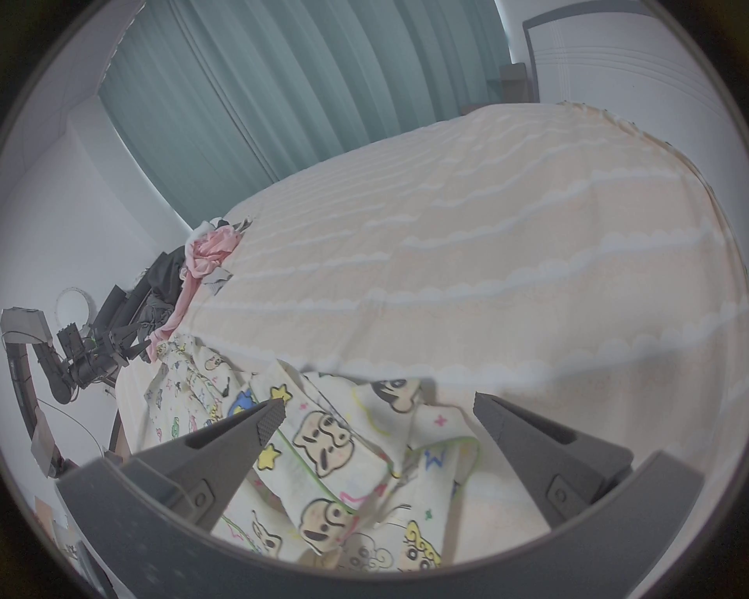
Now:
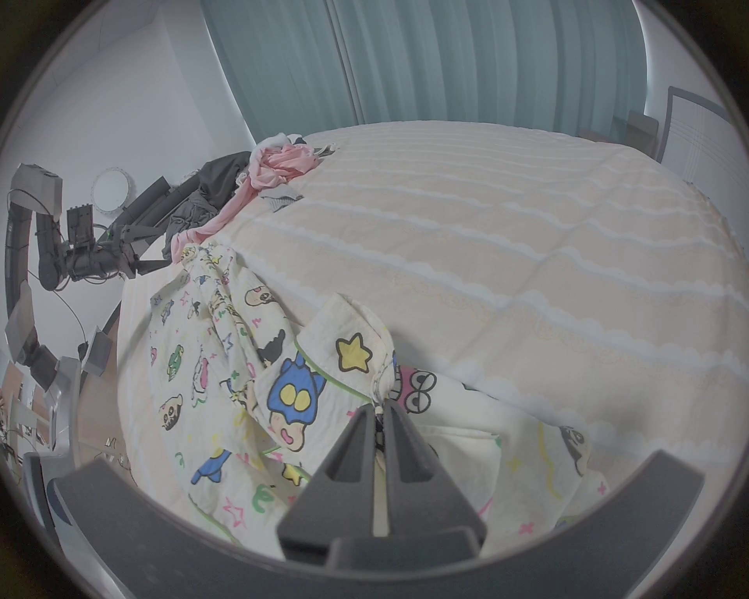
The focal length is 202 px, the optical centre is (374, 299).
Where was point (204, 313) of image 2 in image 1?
[185, 387]
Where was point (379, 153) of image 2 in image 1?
[285, 212]
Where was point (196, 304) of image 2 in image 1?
[177, 384]
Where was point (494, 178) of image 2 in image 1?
[365, 201]
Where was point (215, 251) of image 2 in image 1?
[180, 341]
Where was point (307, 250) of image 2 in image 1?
[240, 318]
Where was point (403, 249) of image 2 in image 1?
[295, 294]
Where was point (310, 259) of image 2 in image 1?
[242, 324]
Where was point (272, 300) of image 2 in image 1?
[221, 362]
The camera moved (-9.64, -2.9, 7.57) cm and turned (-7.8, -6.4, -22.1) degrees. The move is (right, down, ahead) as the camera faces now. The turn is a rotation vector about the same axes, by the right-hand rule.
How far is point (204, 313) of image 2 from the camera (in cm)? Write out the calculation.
Same point in image 1: (185, 387)
Lens distortion: too large to triangulate
Depth ≈ 20.4 cm
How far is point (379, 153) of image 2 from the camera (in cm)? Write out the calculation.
Same point in image 1: (285, 212)
Lens distortion: too large to triangulate
Depth ≈ 47.9 cm
